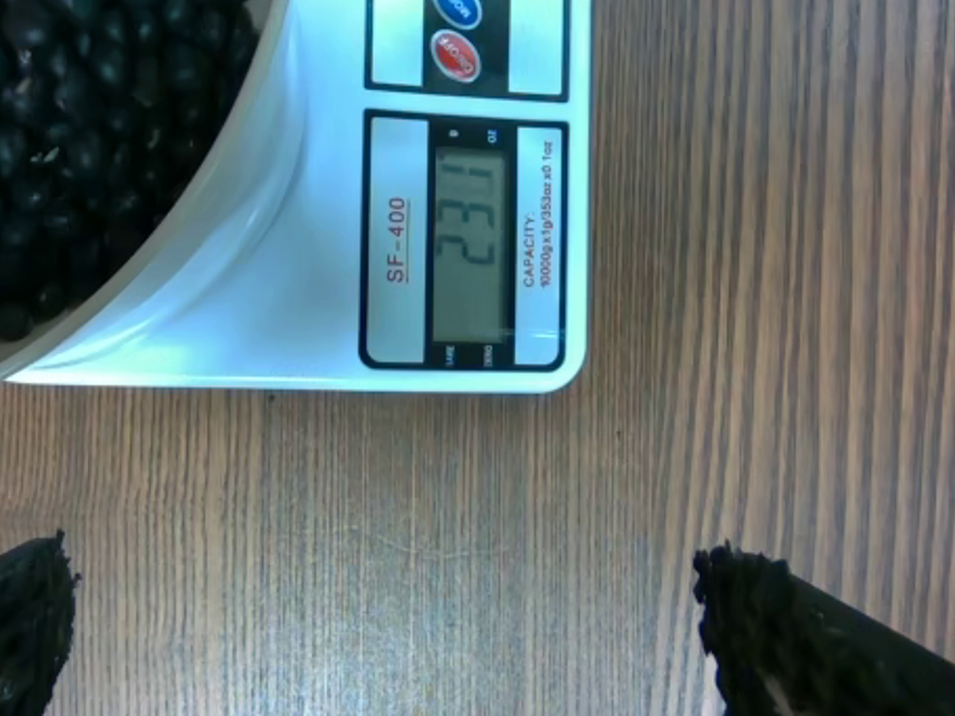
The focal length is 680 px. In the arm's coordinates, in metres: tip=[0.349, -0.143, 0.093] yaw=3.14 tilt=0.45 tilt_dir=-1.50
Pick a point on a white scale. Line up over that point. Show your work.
White scale: pixel (409, 285)
Spot straight below the gripper: (413, 454)
Offset right in the picture ≈ -0.001 m
Offset up in the picture ≈ 0.048 m
Picture right, in the arm's axes = (cos(yaw), sin(yaw)) = (cos(3.14), sin(3.14)) = (-1.000, 0.002)
Picture up, in the arm's axes = (-sin(yaw), cos(yaw)) = (-0.002, -1.000)
Move = offset right * picture right + offset up * picture up = -0.001 * (-1.000, 0.002) + 0.048 * (-0.002, -1.000) = (0.001, -0.048) m
Goal = tip + move = (0.349, -0.143) + (0.001, -0.048) = (0.350, -0.191) m
Length of the move = sqrt(0.001^2 + (-0.048)^2) = 0.048 m
Lined up already (within 0.02 m)? 0.048 >= 0.02, so no
